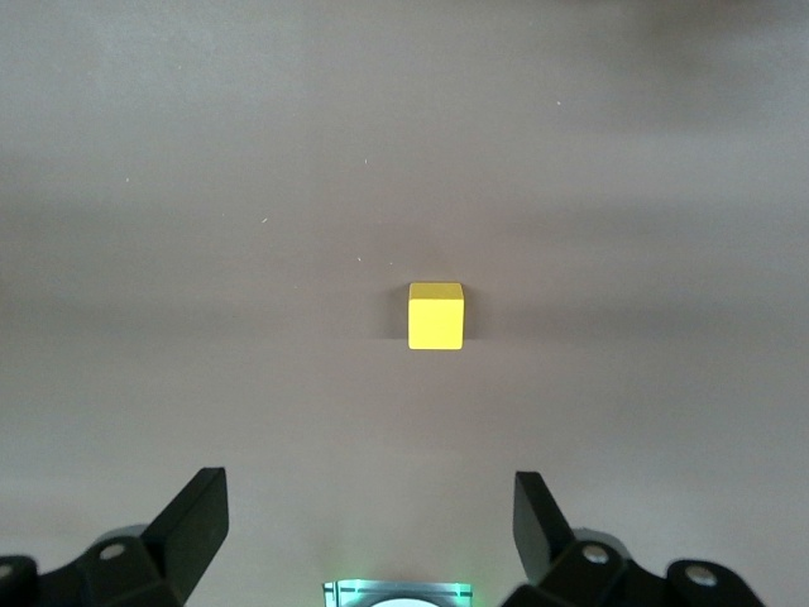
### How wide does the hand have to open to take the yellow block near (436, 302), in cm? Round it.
5 cm

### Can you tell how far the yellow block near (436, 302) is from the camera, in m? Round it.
0.43 m

